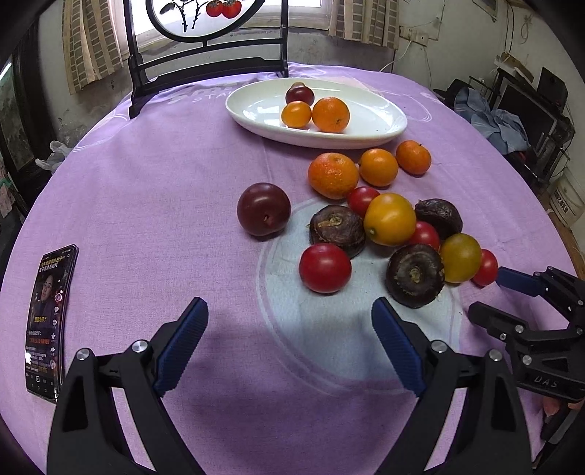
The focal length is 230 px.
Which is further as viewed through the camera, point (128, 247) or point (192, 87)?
point (192, 87)

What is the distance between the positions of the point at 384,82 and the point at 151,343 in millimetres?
645

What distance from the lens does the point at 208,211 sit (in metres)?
0.183

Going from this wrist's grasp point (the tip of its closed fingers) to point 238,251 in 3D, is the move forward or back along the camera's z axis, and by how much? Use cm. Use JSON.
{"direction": "forward", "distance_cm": 3.1}

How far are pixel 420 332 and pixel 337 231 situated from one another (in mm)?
87

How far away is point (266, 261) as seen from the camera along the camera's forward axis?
157 millimetres

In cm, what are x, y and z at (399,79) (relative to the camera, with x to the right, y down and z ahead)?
(32.2, -46.8, 47.1)

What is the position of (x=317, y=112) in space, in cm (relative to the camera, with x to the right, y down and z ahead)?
(3.3, -14.8, 22.7)

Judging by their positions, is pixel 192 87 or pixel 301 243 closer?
pixel 301 243

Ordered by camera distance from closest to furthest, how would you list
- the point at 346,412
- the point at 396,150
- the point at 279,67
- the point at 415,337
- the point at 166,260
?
the point at 415,337 → the point at 346,412 → the point at 166,260 → the point at 396,150 → the point at 279,67

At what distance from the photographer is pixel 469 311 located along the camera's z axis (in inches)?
4.97

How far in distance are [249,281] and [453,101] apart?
1290 millimetres

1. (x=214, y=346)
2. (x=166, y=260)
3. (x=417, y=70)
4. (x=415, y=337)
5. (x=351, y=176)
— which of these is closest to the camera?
(x=415, y=337)

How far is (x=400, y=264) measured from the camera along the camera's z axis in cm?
13.3

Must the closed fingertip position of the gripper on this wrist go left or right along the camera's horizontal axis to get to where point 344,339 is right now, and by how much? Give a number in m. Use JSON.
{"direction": "right", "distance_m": 0.034}

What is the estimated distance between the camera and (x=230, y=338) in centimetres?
12.4

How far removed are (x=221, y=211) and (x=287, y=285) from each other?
0.086 m

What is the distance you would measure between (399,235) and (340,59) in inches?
45.60

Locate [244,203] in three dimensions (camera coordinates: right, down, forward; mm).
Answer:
(-31, -25, 150)

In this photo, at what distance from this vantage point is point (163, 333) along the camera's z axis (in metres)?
0.078

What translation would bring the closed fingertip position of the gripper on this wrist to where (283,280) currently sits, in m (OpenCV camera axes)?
(-0.004, -0.008, 0.018)

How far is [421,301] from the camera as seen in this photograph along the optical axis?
0.414 feet

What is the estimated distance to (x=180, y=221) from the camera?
0.175 meters

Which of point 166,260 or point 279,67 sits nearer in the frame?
point 166,260

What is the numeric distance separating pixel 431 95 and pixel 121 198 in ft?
2.357

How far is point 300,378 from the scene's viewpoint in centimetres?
11.1

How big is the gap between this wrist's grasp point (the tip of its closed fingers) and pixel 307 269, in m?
0.021
